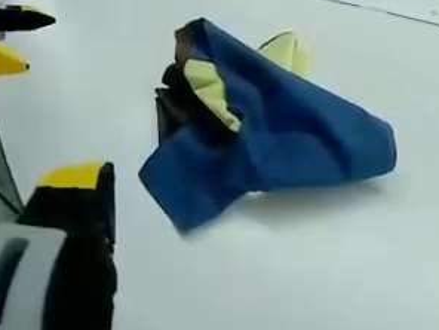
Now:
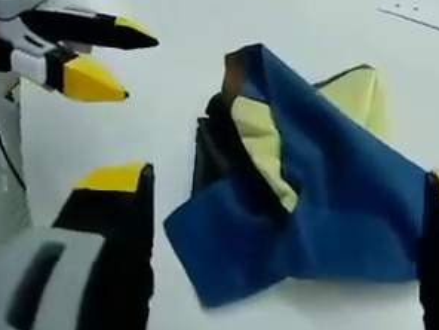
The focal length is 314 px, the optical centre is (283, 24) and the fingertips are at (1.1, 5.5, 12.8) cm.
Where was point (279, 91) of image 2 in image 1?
[221, 51]
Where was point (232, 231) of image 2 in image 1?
[195, 165]
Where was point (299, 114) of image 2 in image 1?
[238, 65]
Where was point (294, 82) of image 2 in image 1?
[233, 44]
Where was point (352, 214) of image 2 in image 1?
[287, 134]
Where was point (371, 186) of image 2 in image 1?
[300, 110]
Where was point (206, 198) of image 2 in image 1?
[171, 144]
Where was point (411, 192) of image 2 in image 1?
[332, 114]
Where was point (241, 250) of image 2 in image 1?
[205, 179]
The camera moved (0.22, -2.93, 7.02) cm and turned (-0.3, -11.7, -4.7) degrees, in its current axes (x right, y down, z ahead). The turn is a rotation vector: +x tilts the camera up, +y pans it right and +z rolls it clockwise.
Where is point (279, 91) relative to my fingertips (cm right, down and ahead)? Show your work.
In image 1: (221, 51)
Lens distortion: small
With the camera's turn undone = (221, 51) rotated by (0.3, 11.7, 4.7) degrees = (284, 46)
Parallax in y = 46 - 91 = -45 px
Pixels from centre = 46 - 24 = 22 px
Depth = (focal length * move down - pixels from centre * move ahead) / parallax = (314 * (-2.93) - 22 * 7.02) / (-45) = (-920.02 - 154.44) / (-45) = -1074.46 / (-45) = 23.9 cm
Right of the camera = (x - centre x) * depth / focal length = (279 - 283) * 23.9 / 314 = -0.3 cm
Down from the camera = (y - centre y) * depth / focal length = (91 - 24) * 23.9 / 314 = 5.1 cm
Offset = (right, down, depth) - fingertips = (-0.3, 5.1, 23.9) - (1.1, 5.5, 12.8) = (-1.4, -0.4, 11.1) cm
Would closing now pinch that exact spot? no
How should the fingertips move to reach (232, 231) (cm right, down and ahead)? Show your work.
In image 1: (195, 165)
Lens distortion: too large to triangulate
Depth by eye ≈ 18.7 cm
Right of the camera ≈ -3.7 cm
Down from the camera ≈ 14.8 cm
Offset = (right, down, depth) - fingertips = (-3.7, 14.8, 18.7) - (1.1, 5.5, 12.8) = (-4.8, 9.3, 5.9) cm
Would closing now pinch that exact spot? no
